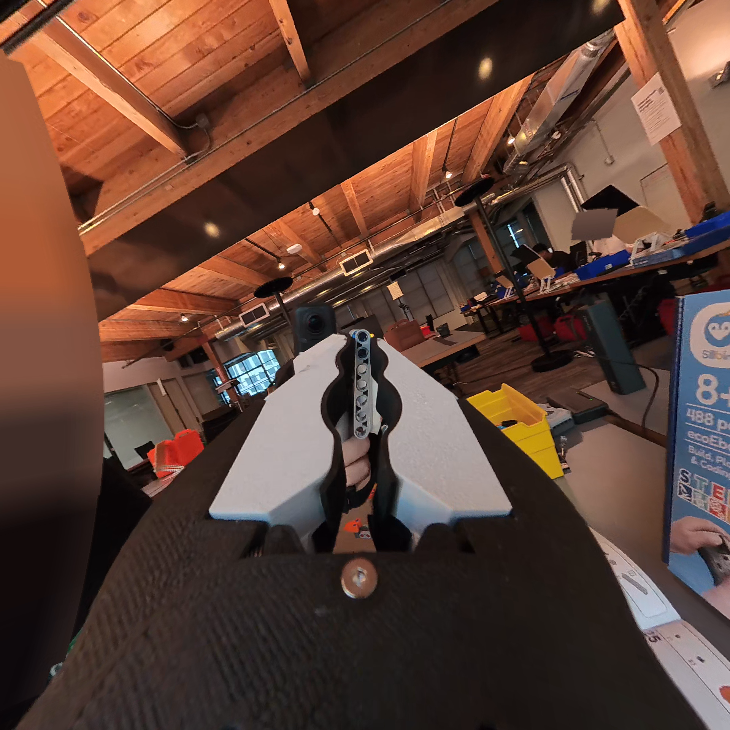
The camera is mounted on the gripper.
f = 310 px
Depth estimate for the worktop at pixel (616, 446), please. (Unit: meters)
around 0.457 m
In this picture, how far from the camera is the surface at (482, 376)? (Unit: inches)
around 157.6 in
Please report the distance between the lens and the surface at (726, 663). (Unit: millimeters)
around 199 mm
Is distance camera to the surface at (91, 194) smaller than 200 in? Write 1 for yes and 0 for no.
1
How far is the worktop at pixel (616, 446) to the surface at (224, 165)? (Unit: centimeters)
around 343.6 cm
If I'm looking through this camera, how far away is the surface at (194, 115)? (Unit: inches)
around 106.0 in
